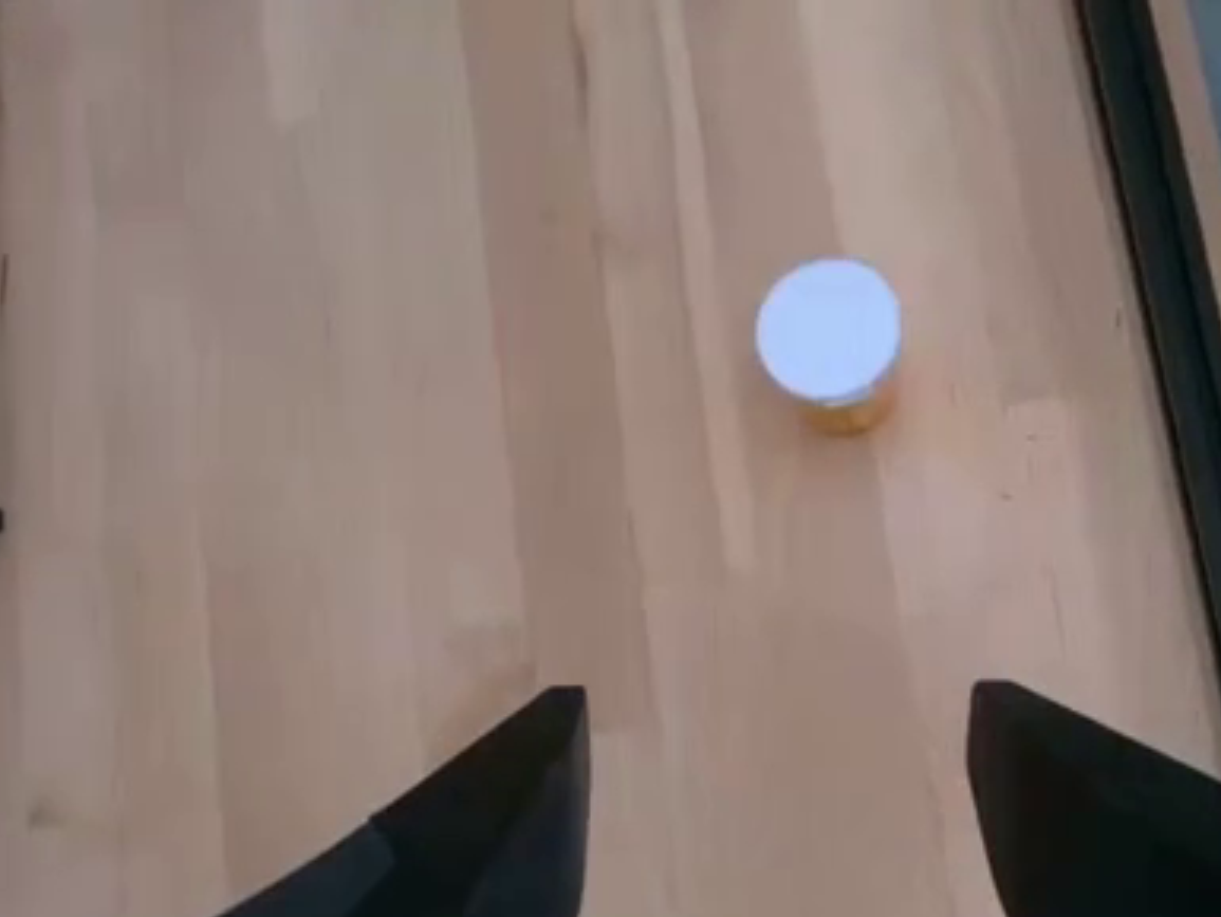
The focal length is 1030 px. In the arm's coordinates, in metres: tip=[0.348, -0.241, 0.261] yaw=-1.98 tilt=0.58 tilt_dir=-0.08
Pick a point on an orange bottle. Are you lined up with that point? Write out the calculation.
Orange bottle: pixel (826, 344)
Going straight down, the gripper lands at: (873, 748)
Gap right in the picture: about -0.009 m
Gap up in the picture: about 0.123 m
Picture right, in the arm's axes = (cos(yaw), sin(yaw)) = (cos(-1.98), sin(-1.98)) = (-0.398, -0.917)
Picture up, in the arm's axes = (-sin(yaw), cos(yaw)) = (0.917, -0.398)
Move = gap right * picture right + gap up * picture up = -0.009 * (-0.398, -0.917) + 0.123 * (0.917, -0.398) = (0.116, -0.041) m
New position = tip + move = (0.348, -0.241) + (0.116, -0.041) = (0.464, -0.282) m
Length of the move = sqrt(0.116^2 + (-0.041)^2) = 0.123 m
Lined up (within 0.02 m)? 0.123 >= 0.02, so no
